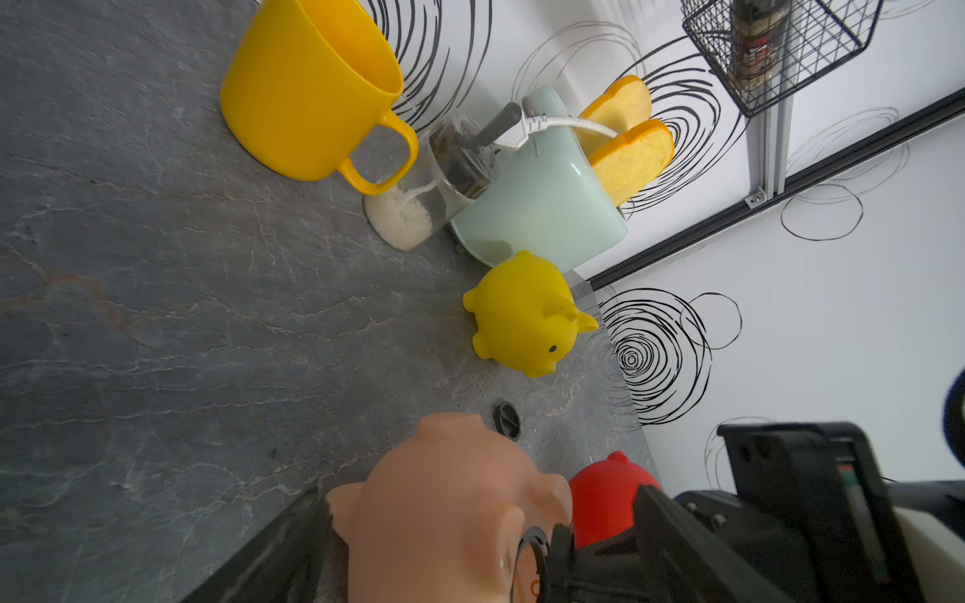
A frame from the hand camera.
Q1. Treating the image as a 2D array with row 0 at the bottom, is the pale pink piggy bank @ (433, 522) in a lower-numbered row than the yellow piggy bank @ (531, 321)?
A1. yes

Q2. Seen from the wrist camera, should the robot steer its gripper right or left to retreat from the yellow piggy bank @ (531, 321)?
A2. left

